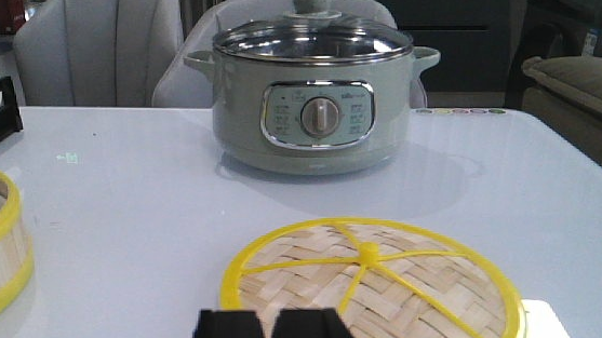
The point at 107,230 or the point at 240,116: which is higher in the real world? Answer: point at 240,116
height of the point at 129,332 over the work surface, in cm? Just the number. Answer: 0.0
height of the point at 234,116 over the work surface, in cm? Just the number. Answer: 7.4
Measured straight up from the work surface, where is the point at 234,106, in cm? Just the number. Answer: 8.6
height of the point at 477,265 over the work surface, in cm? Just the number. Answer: 2.4
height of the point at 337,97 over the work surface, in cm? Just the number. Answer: 10.6
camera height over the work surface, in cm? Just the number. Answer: 25.6
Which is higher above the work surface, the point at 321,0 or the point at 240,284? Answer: point at 321,0
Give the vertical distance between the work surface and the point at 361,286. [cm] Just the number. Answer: 3.8
